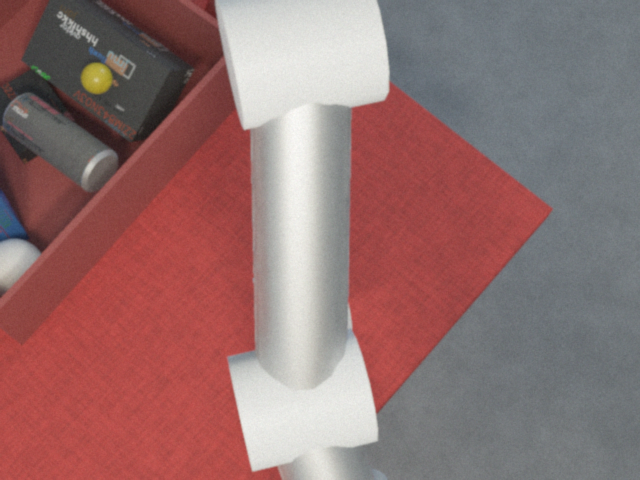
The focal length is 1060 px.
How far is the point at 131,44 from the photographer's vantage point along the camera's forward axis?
1.17m

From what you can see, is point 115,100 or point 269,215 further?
point 115,100

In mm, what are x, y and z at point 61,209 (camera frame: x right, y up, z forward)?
(-298, 35, 1218)

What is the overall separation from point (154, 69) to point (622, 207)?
1093 millimetres

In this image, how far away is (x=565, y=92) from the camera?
80.20 inches

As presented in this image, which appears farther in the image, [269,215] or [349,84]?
[269,215]

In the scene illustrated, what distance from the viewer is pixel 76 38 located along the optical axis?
1.20 metres

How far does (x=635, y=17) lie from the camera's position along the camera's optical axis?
6.878 feet

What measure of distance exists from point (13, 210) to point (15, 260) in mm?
103

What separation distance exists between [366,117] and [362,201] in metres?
0.11

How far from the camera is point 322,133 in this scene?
573 millimetres

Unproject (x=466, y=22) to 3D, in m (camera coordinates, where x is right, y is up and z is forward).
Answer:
(0.289, 0.429, 2.084)

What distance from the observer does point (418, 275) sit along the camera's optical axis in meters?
1.20

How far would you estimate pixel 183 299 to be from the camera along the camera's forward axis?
1189mm

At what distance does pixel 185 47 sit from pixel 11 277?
35.5 cm

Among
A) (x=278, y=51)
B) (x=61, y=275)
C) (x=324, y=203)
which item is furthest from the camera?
(x=61, y=275)

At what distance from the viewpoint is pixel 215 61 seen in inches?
49.36

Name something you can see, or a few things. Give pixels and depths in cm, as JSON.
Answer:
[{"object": "ball", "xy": [96, 78], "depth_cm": 116.1}]
